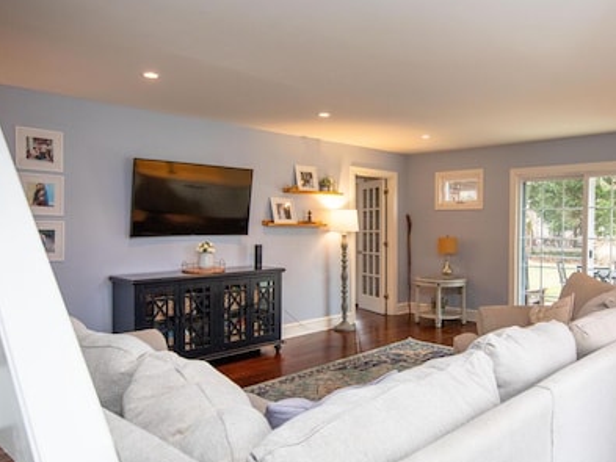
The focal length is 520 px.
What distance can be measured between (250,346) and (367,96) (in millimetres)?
2577

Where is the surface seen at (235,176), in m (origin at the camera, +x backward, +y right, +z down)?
(-5.37, -0.70, -0.55)

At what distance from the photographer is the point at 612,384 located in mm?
1767

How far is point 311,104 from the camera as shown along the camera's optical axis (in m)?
4.42

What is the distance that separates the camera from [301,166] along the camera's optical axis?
6.02m

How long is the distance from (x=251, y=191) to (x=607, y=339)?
4050 mm

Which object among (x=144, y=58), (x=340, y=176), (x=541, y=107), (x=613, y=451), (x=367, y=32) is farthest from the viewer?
(x=340, y=176)

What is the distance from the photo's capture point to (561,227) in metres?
5.81

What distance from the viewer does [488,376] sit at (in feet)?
4.86

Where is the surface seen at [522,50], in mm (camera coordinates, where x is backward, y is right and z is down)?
(-2896, 1249, -1048)

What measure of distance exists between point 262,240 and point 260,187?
574 mm

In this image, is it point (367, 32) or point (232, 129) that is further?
point (232, 129)

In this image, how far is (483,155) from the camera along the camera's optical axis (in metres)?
6.50

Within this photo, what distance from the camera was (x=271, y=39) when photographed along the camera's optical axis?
2950 mm

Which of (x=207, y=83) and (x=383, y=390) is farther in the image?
(x=207, y=83)

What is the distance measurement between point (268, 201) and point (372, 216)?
2275mm

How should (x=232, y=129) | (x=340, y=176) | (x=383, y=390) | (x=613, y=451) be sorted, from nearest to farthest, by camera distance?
(x=383, y=390) < (x=613, y=451) < (x=232, y=129) < (x=340, y=176)

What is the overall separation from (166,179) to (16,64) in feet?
4.99

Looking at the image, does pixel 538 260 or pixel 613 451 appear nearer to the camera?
pixel 613 451

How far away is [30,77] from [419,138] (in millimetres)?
3778

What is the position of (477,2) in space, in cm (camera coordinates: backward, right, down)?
(-232, 78, -105)

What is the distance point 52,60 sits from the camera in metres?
3.53

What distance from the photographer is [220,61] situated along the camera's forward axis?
11.1ft
